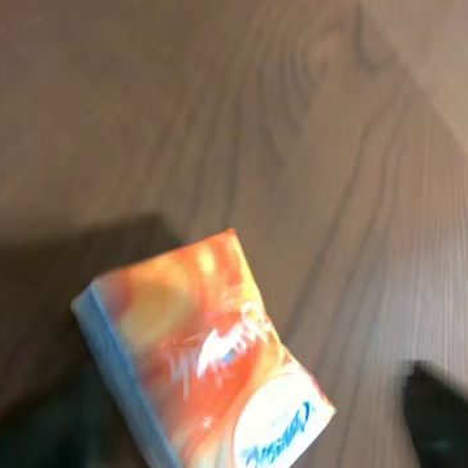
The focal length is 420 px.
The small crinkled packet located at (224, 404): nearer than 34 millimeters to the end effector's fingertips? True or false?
true
